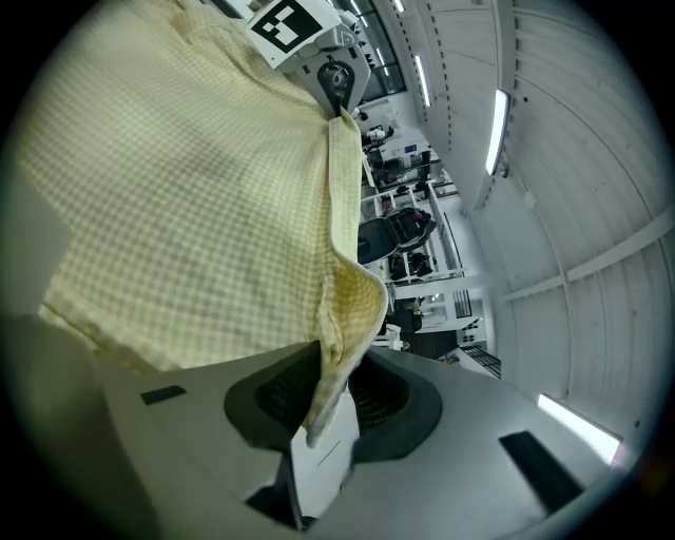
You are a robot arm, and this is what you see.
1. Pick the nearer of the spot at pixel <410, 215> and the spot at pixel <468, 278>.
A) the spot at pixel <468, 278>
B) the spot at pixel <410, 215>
B) the spot at pixel <410, 215>
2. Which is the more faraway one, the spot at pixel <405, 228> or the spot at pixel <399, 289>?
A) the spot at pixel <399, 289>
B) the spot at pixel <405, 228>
A) the spot at pixel <399, 289>
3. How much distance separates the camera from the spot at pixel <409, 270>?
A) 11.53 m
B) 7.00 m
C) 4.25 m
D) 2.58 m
D) 2.58 m
